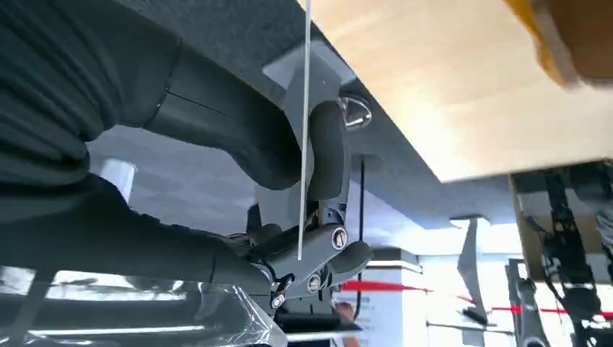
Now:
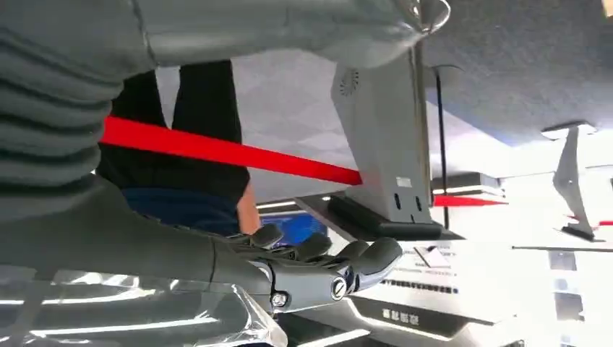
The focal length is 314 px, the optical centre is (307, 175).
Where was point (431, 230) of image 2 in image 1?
[330, 320]
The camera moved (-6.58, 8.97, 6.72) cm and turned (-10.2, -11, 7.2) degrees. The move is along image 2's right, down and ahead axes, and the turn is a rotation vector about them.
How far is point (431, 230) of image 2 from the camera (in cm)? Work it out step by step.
Same point in image 1: (330, 320)
Lens distortion: small
Corrected for the turn = (330, 320) rotated by (10.2, 11, -7.2) degrees = (403, 253)
Parallax in x = 403 - 431 = -28 px
Pixels from centre = 403 - 307 = 96 px
Depth = (focal length * move right - pixels from centre * move ahead) / parallax = (314 * (-6.58) - 96 * 6.72) / (-28) = (-2066.12 - 645.12) / (-28) = -2711.24 / (-28) = 96.8 cm
